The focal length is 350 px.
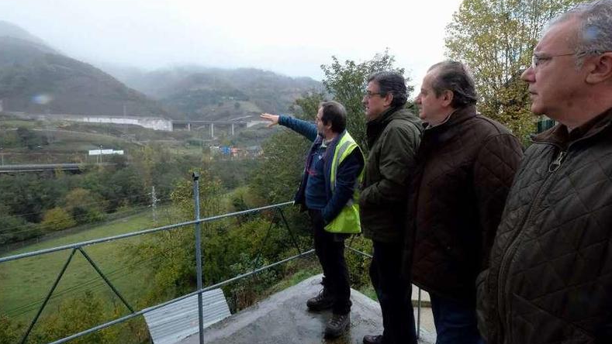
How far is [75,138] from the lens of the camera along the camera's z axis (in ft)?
145

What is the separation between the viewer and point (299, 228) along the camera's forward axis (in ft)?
71.6

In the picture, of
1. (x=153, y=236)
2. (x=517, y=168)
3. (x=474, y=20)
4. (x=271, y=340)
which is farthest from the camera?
(x=153, y=236)

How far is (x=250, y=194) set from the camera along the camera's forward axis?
102 feet

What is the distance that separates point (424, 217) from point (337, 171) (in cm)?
103

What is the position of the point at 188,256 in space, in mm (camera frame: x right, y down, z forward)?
(-8641, 6214, 25769)

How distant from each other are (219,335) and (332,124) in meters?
2.00

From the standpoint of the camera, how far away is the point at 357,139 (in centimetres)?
1943

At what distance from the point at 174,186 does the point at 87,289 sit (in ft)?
41.6

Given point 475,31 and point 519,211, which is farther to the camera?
point 475,31

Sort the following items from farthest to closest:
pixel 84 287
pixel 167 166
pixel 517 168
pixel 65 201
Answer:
1. pixel 167 166
2. pixel 65 201
3. pixel 84 287
4. pixel 517 168

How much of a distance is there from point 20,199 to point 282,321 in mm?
41460

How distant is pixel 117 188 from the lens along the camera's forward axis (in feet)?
133

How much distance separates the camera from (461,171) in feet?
5.02

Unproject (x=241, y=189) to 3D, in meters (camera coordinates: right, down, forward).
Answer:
(-6.30, 1.69, 34.31)

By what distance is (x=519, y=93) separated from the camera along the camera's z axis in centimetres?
1460

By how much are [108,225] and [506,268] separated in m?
42.3

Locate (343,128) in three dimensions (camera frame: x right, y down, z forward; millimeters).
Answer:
(292, -345, 2738)

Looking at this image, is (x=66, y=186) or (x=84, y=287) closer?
(x=84, y=287)

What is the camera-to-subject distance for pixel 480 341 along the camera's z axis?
5.59 feet

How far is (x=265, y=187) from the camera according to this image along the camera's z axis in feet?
92.9

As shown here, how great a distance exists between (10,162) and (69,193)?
7.39m

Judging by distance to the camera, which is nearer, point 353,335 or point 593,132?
point 593,132
